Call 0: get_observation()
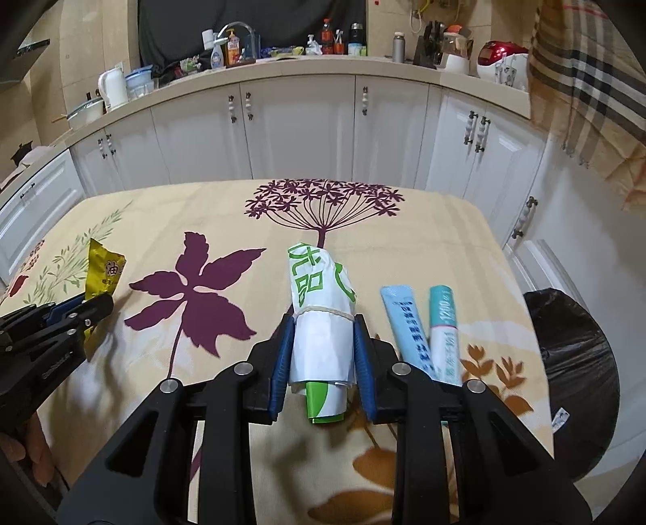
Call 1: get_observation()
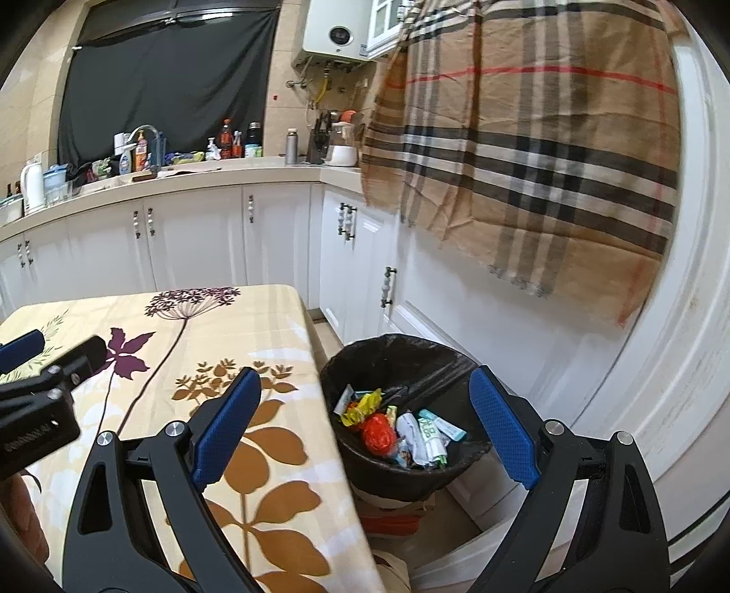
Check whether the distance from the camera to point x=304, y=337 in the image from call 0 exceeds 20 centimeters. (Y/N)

N

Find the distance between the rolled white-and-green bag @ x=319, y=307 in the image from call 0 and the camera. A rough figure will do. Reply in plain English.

In camera coordinates, the rolled white-and-green bag @ x=319, y=307 in the image from call 0 has a depth of 11 centimeters.

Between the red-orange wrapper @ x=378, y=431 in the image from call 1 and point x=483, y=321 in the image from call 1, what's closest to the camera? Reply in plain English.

Of the red-orange wrapper @ x=378, y=431 in the image from call 1 and point x=483, y=321 in the image from call 1, the camera is closer to the red-orange wrapper @ x=378, y=431 in the image from call 1.

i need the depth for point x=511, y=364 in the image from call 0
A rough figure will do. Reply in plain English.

The camera's distance to point x=511, y=364 in the image from call 0 comes out to 12 centimeters.

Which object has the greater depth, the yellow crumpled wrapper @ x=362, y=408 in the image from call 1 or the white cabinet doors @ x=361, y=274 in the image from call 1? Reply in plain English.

Comparing how far the yellow crumpled wrapper @ x=362, y=408 in the image from call 1 and the white cabinet doors @ x=361, y=274 in the image from call 1 are from the camera, the farther is the white cabinet doors.

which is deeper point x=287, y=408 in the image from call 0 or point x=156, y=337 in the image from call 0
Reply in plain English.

Between point x=156, y=337 in the image from call 0 and point x=287, y=408 in the image from call 0, the one that lies farther from the camera is point x=156, y=337 in the image from call 0.

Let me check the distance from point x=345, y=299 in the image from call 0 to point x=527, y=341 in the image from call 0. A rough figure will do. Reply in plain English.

A straight line from point x=345, y=299 in the image from call 0 to point x=527, y=341 in the image from call 0 would be 15 centimeters long.

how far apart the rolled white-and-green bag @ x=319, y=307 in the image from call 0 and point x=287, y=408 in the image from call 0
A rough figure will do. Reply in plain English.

The direct distance between the rolled white-and-green bag @ x=319, y=307 in the image from call 0 and point x=287, y=408 in the image from call 0 works out to 6 centimeters.

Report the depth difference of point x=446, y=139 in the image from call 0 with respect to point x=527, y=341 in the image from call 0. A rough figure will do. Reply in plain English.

Measured from the camera, point x=446, y=139 in the image from call 0 sits behind point x=527, y=341 in the image from call 0 by 67 centimeters.

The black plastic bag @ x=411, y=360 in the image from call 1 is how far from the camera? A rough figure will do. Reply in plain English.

Looking through the camera, the black plastic bag @ x=411, y=360 in the image from call 1 is about 50 centimeters away.

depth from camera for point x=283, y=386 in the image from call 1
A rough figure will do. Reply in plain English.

The distance between the lens and point x=283, y=386 in the image from call 1 is 27 centimeters.

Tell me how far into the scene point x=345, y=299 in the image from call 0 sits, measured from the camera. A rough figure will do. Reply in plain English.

Relative to the camera, point x=345, y=299 in the image from call 0 sits at a depth of 11 centimeters.

